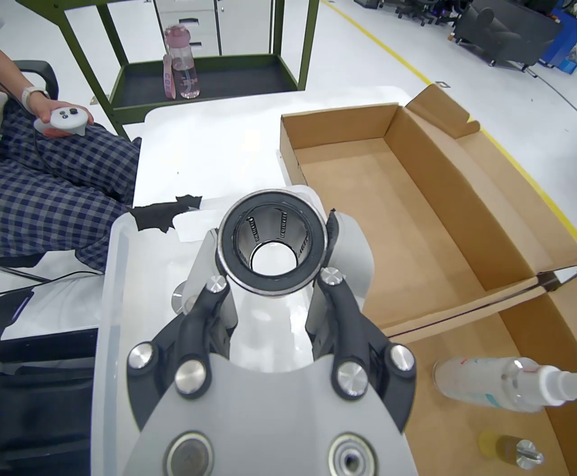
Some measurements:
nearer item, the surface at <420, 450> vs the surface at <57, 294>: The surface at <420, 450>
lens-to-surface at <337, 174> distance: 35.7 centimetres
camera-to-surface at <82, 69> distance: 53.0 centimetres
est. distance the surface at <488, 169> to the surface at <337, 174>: 32.8 centimetres
